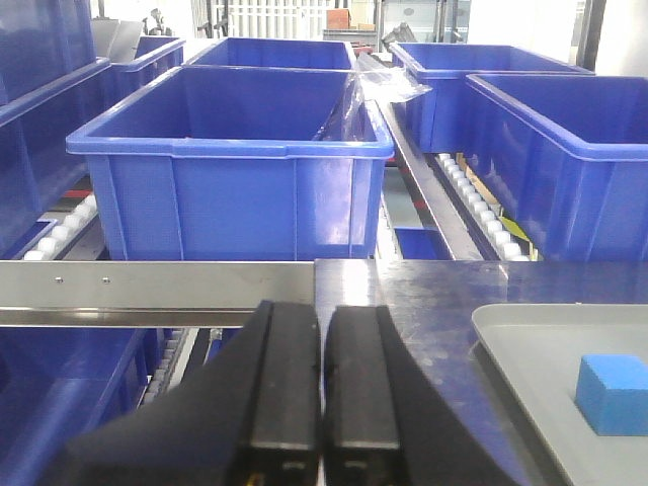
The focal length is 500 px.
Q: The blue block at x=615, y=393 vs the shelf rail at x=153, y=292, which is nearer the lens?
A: That would be the blue block.
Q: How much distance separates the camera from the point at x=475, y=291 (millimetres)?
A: Depth: 505 mm.
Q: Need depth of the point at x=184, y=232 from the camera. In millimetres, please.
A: Somewhere near 586 mm.
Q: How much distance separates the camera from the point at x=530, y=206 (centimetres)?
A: 67.8 cm from the camera.
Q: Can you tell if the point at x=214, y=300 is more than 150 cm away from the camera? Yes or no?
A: No.
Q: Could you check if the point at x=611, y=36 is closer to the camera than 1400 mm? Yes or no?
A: Yes.
